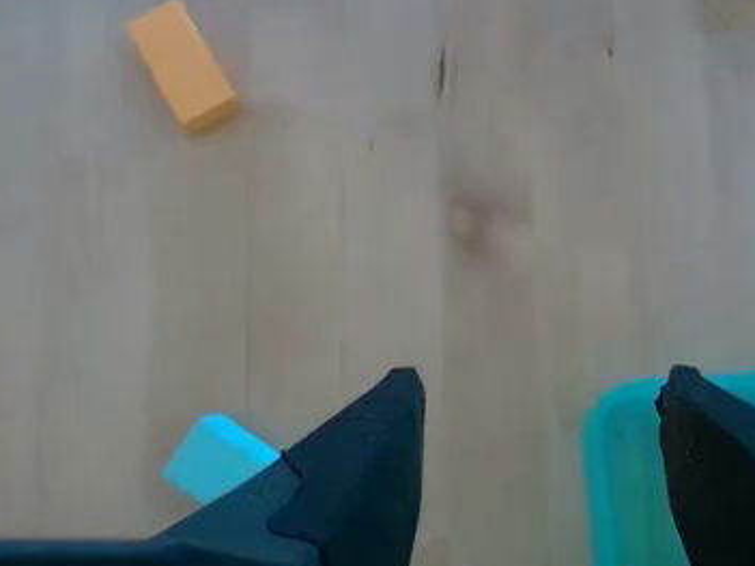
Prompt: Would the orange block at pixel <173, 50> be cut away before the middle if you cropped the photo bit by bit from its right side?
[A] yes [B] no
Response: B

Prompt: If the gripper swept sideways toward the orange block at pixel <173, 50>, which of its sides, right or left, would the gripper reach first, as seen from the camera?
[A] left [B] right
Response: B

